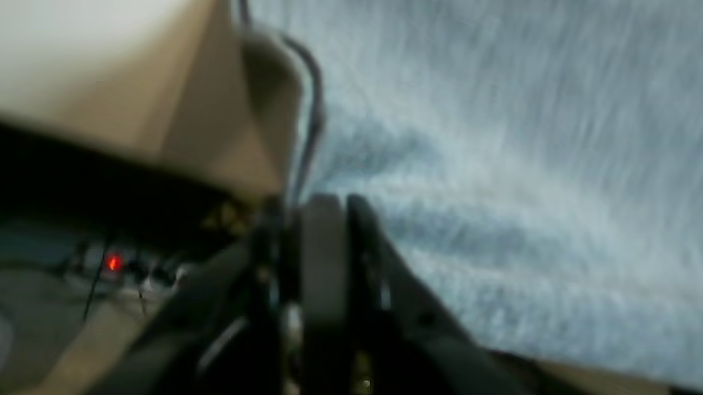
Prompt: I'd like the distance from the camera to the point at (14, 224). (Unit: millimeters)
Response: 887 millimeters

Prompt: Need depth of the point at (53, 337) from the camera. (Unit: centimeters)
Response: 93.7 centimeters

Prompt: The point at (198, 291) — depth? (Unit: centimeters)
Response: 9.1 centimeters

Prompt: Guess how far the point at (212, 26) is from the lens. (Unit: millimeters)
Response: 206 millimeters

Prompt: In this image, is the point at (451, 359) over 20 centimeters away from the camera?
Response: No

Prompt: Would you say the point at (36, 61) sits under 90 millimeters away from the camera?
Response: No

